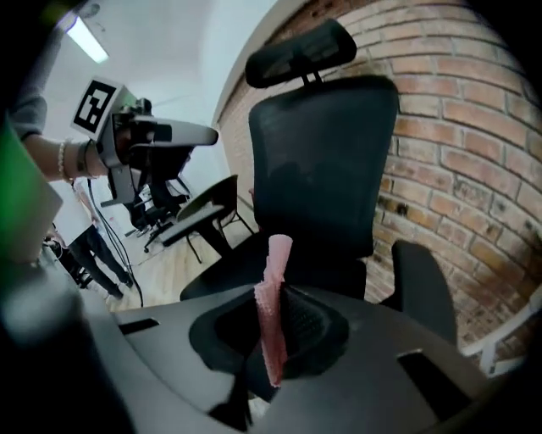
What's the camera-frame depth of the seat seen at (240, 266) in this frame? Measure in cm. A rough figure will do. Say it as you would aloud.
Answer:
Forty-five centimetres
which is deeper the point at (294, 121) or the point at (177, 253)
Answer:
The point at (177, 253)
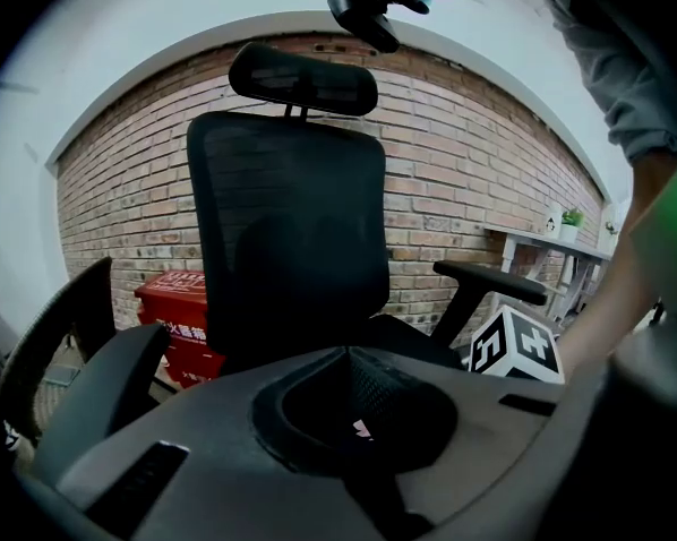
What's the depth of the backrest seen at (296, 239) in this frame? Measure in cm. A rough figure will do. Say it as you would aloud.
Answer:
Thirty-seven centimetres
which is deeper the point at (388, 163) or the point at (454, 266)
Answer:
The point at (388, 163)
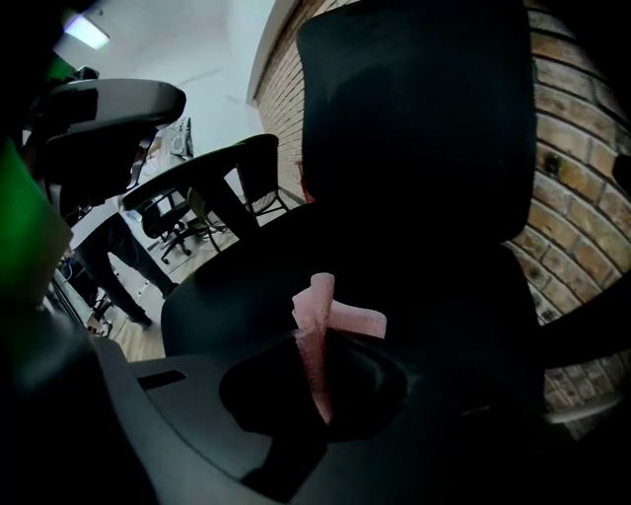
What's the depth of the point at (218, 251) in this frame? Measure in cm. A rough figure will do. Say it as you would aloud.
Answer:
Eighty-three centimetres
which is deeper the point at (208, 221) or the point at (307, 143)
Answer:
The point at (208, 221)
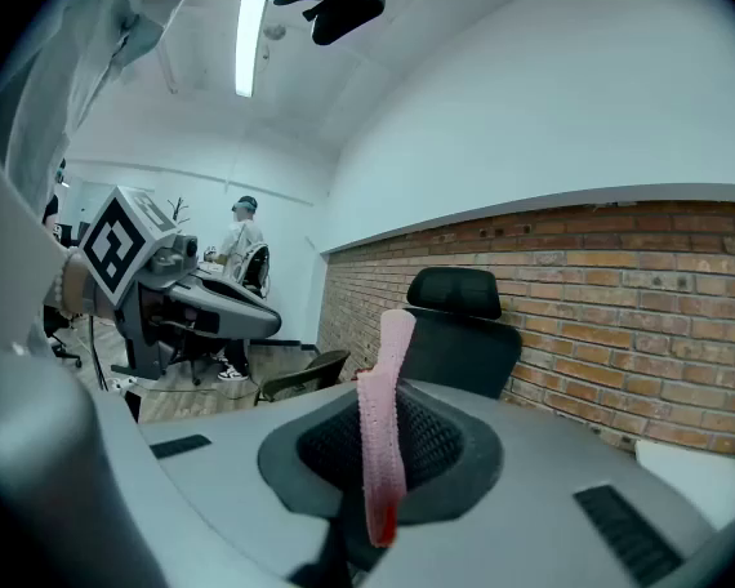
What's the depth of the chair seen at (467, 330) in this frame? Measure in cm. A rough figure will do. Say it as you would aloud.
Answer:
Seventy-one centimetres
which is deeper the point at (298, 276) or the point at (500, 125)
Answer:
The point at (298, 276)
